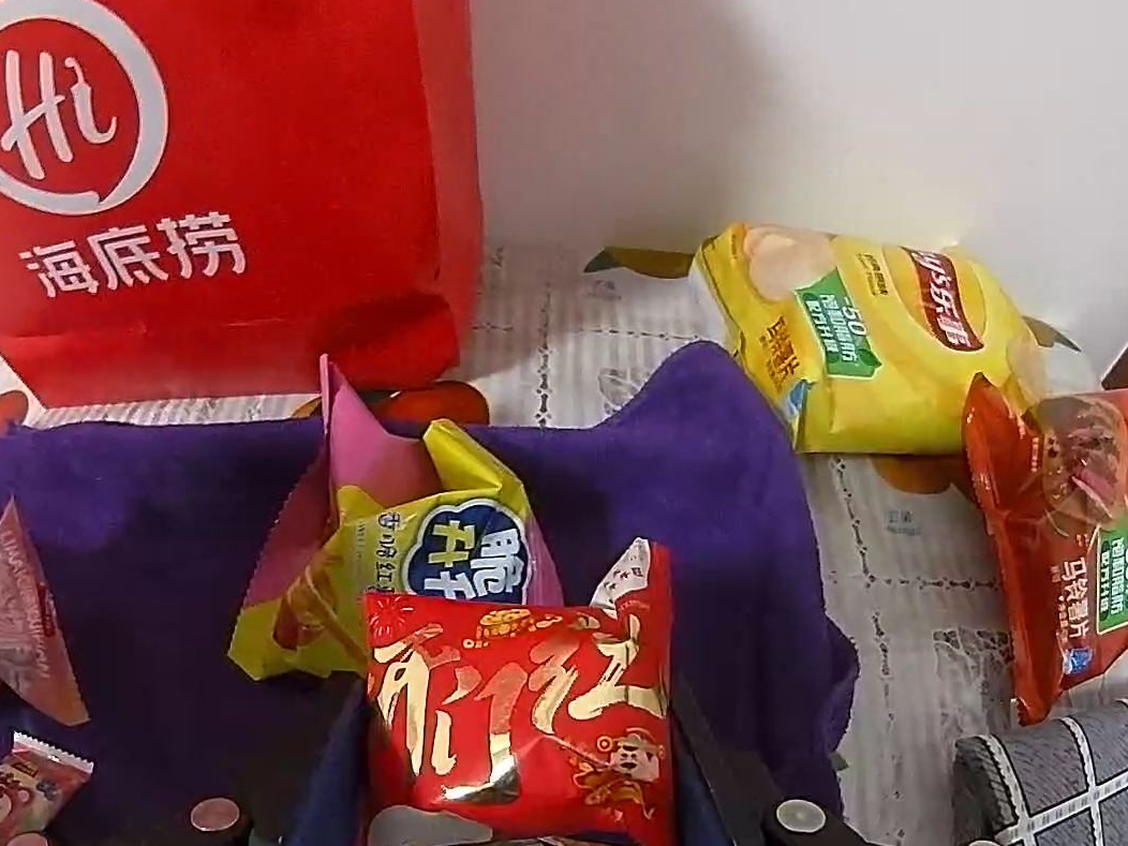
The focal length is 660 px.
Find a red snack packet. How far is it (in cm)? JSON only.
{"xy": [515, 721], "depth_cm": 9.1}
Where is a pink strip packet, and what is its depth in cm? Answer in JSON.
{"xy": [20, 793], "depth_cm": 15.6}
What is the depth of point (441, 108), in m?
0.17
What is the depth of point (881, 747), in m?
0.18
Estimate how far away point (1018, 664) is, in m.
0.18
